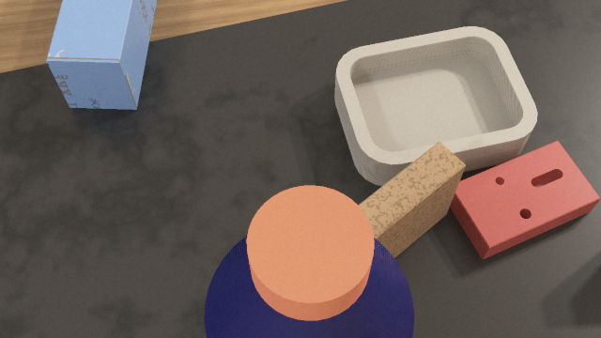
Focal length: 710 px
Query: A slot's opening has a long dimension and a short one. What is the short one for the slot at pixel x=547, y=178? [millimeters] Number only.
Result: 5
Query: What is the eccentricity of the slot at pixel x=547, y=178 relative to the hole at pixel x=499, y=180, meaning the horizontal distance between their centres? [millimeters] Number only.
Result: 23
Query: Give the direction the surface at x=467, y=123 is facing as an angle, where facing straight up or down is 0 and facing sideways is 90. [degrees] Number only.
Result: 0
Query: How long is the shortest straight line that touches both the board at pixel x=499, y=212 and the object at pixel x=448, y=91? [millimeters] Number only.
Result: 5
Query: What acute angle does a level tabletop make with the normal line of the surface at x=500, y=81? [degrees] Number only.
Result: 1
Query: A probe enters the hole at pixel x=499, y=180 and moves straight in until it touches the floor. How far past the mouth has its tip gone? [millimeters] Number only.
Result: 3
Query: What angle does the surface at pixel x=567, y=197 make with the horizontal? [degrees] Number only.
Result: 0
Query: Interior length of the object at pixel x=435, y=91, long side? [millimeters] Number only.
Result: 79
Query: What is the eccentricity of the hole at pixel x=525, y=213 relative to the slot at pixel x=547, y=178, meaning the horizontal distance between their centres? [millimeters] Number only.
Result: 24
